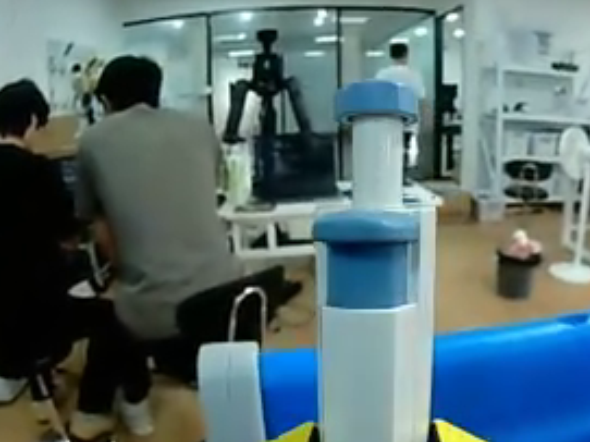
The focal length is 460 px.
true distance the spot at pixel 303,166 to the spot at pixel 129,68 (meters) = 0.85
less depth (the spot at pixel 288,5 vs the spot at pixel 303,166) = spot at pixel 303,166
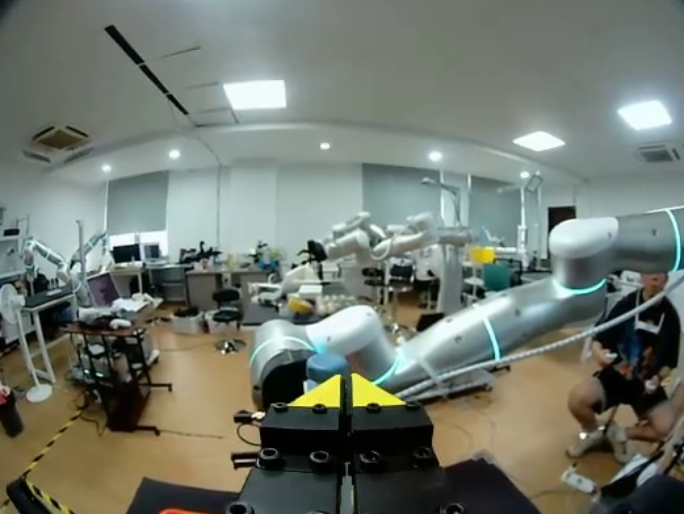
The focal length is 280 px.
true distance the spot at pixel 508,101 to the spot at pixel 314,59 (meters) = 2.05
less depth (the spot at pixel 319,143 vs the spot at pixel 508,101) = spot at pixel 508,101
